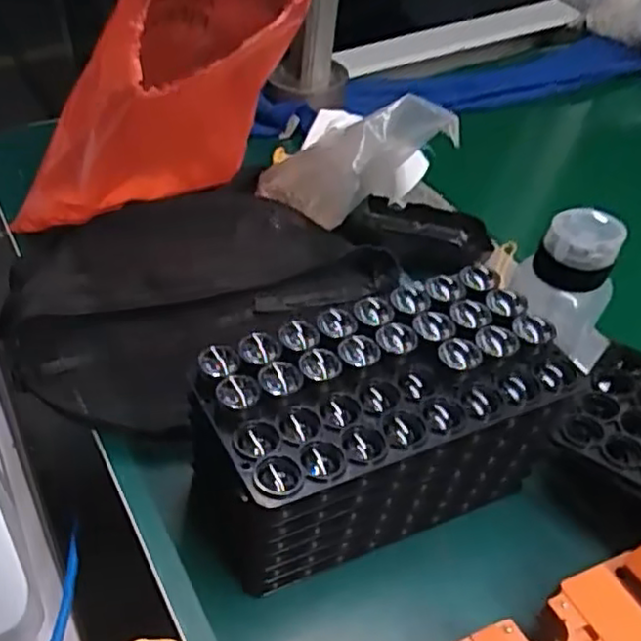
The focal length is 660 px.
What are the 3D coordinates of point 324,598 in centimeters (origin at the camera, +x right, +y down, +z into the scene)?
(0.2, 16.8, 37.6)

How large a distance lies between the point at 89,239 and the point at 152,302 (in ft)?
0.262

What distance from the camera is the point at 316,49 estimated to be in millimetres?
750

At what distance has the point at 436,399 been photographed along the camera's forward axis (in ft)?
1.174

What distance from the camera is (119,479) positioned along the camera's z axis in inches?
16.16

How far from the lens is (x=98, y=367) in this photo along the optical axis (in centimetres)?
47.7

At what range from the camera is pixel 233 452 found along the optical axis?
1.040ft

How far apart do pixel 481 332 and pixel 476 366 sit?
0.89 inches

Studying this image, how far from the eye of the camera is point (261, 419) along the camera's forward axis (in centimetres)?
33.5

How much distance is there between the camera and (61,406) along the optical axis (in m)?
0.432

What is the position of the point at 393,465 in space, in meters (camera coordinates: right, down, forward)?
(0.034, 0.074, 0.331)

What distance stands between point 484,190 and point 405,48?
0.750 feet

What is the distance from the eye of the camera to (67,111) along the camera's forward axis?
1.622 ft

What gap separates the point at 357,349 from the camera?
1.183 feet

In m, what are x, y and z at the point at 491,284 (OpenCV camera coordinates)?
(0.091, -0.014, 0.408)

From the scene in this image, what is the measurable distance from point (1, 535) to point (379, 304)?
33.3cm
